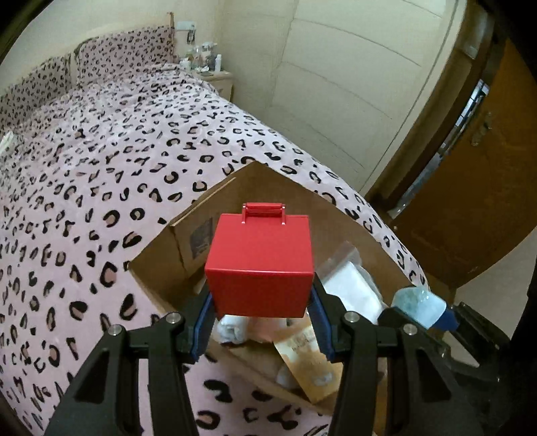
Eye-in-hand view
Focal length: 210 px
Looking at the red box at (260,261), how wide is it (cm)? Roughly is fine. around 5 cm
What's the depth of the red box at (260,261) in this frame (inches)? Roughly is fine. around 3 in
